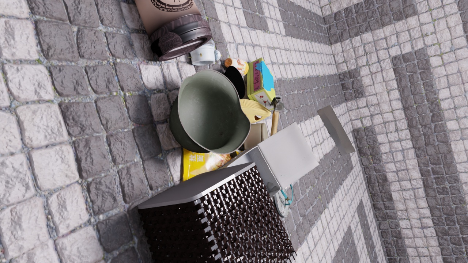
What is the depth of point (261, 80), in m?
1.33
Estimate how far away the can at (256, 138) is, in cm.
122.9
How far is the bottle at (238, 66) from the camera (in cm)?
127.1
